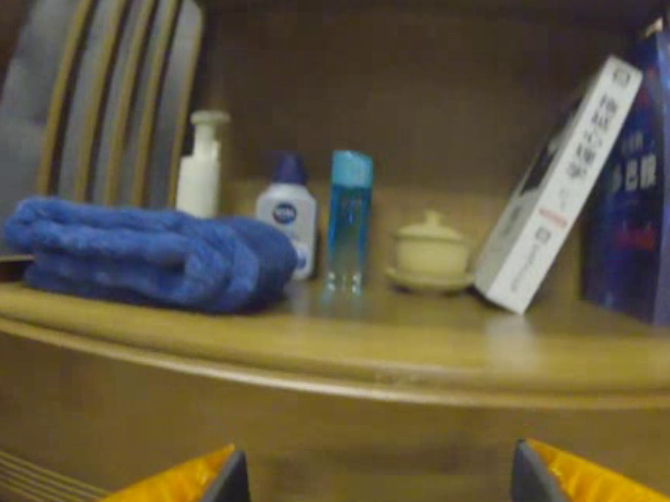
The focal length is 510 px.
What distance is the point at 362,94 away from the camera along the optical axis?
1.846 feet

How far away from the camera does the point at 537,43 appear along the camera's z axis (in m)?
0.53

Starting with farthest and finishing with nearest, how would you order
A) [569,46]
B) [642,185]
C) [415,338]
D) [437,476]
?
[569,46] > [642,185] > [415,338] > [437,476]

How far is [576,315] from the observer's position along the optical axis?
0.37 metres

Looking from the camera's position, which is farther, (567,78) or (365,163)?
(567,78)

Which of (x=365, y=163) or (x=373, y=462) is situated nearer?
(x=373, y=462)

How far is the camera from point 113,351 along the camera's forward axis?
217mm

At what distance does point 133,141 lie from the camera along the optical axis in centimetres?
46.4

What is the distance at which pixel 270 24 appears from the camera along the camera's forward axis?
578 mm

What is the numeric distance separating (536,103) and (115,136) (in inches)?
17.62

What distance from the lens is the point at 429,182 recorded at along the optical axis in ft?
1.81

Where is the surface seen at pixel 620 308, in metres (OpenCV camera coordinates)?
(0.243, 0.057, 0.388)

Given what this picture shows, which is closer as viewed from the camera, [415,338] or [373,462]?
[373,462]

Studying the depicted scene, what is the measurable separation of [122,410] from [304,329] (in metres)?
0.11

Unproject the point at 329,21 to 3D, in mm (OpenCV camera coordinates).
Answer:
(-13, -320, 566)

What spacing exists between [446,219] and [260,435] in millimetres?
400

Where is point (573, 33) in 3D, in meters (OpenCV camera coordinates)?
(0.281, -0.307, 0.521)

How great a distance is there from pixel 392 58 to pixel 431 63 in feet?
0.15

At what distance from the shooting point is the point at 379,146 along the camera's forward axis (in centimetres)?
56.0

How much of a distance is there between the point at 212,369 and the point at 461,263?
29.7 cm

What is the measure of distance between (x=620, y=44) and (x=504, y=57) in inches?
6.10

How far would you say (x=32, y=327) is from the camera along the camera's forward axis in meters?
0.23

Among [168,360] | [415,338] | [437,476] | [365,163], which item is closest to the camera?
[437,476]
